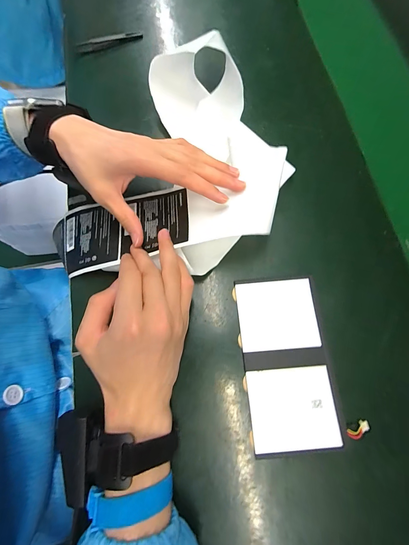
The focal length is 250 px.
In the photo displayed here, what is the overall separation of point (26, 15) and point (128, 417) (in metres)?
0.614

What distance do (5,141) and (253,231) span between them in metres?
0.270

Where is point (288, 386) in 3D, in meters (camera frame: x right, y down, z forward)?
(0.085, 0.115, 0.258)

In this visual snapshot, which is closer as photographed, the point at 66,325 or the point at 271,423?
the point at 271,423

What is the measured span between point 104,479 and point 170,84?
44.3 cm

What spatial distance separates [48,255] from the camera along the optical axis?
55.2 centimetres

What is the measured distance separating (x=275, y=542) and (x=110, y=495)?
15.6cm

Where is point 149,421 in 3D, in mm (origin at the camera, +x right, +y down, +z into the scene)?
(-46, 126, 214)

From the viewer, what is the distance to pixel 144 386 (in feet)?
0.689

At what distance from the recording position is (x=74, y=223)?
0.313 metres

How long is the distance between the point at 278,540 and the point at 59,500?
24.3cm

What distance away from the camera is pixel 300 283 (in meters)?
0.287

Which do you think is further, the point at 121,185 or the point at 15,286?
the point at 15,286

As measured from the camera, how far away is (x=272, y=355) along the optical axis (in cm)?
26.4

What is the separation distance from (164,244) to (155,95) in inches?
9.14

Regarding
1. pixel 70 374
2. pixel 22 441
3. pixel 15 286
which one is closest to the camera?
pixel 22 441

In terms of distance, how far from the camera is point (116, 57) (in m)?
0.402

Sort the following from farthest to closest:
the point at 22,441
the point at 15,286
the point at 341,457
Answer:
the point at 15,286, the point at 22,441, the point at 341,457

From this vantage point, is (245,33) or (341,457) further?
(245,33)

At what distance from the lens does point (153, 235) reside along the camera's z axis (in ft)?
0.913

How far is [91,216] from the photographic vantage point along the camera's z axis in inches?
11.96

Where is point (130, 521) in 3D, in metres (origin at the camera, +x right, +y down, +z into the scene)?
(-0.054, 0.181, 0.185)

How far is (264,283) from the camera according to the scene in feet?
0.940
